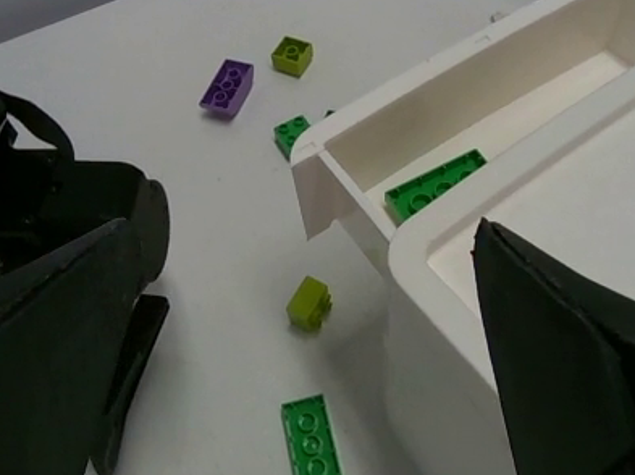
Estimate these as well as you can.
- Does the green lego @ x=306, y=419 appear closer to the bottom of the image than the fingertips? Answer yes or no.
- yes
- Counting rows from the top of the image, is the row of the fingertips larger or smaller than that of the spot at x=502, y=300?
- smaller
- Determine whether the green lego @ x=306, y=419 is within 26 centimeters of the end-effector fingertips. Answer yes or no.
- no
